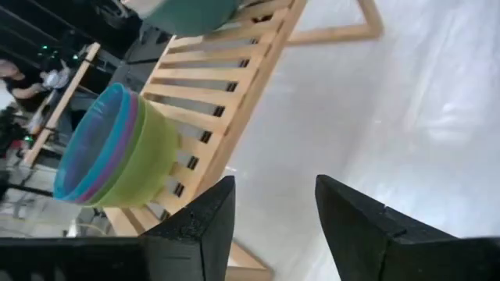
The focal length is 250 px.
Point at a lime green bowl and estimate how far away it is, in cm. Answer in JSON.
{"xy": [141, 180], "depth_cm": 22.8}
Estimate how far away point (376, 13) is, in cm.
39.7
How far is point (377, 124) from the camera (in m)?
0.331
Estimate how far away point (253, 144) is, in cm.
46.6
